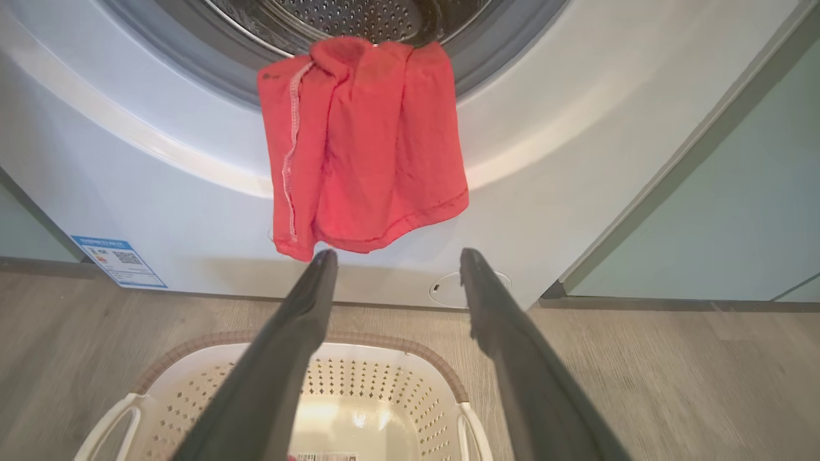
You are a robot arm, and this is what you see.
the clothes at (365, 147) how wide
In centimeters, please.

Close to 15.1 centimeters.

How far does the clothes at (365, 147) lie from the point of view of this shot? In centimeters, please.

Somewhere near 24.3 centimeters.

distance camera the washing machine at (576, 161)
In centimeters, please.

26.7 centimeters from the camera.

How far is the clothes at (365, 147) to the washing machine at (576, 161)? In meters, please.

Roughly 0.177 meters.

